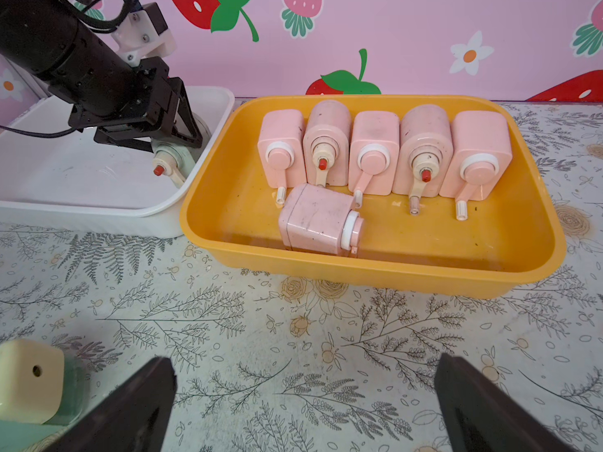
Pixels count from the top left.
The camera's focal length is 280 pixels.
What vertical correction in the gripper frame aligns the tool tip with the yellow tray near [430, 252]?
8.2 cm down
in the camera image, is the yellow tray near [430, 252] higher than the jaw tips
yes
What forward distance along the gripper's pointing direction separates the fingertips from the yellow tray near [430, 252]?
about 19.9 cm
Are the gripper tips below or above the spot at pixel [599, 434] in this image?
above
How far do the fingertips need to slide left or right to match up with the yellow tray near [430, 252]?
13.9 cm right
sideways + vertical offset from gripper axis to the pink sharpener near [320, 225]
1.4 cm right and 2.8 cm down
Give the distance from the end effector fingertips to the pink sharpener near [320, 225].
about 15.9 cm
